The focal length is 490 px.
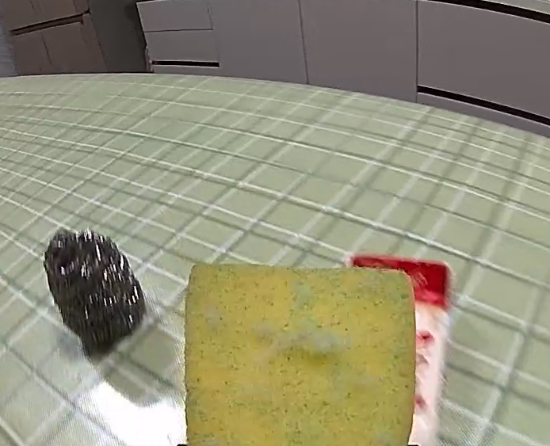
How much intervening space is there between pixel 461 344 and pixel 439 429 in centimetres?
5.0

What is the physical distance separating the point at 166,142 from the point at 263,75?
5.048ft

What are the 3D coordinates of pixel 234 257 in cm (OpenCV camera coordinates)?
(-2.5, 2.0, 29.4)

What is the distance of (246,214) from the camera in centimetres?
32.8

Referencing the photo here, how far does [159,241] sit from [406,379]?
0.787ft

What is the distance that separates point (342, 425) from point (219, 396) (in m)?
0.03

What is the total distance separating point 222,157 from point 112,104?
0.768 feet

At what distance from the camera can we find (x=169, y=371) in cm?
23.2

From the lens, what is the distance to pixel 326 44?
1643 millimetres

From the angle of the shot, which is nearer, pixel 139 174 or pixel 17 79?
pixel 139 174

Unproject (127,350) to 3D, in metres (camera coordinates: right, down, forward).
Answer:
(-0.080, 0.066, 0.248)

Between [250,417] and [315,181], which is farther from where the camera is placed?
[315,181]

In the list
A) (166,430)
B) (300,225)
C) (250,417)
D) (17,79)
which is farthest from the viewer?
(17,79)

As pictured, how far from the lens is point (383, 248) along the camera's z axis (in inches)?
11.14

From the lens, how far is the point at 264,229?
0.31 m

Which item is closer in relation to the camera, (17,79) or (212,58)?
(17,79)

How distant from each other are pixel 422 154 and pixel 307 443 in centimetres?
30.3

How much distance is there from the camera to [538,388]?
0.634 ft

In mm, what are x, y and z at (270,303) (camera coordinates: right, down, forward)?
(-1, 20, 122)

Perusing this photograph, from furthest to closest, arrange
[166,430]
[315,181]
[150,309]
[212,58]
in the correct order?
1. [212,58]
2. [315,181]
3. [150,309]
4. [166,430]

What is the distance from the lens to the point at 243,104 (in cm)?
47.9

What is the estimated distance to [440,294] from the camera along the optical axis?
22.0cm

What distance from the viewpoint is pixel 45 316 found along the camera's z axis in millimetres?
280
